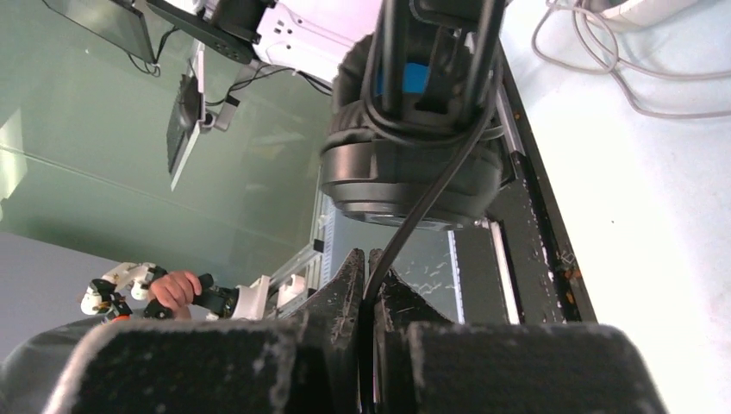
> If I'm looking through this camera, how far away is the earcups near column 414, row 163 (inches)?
approx. 5.9 inches
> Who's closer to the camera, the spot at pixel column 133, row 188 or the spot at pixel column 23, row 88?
the spot at pixel column 23, row 88
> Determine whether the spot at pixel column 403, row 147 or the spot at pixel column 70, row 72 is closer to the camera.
the spot at pixel column 403, row 147
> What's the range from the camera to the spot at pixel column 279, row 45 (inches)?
approx. 17.5 inches
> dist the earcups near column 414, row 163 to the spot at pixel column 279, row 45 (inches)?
approx. 14.4 inches
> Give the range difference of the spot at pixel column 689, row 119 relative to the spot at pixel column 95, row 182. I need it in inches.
approx. -43.5 inches
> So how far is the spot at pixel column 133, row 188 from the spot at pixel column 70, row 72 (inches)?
approx. 18.3 inches
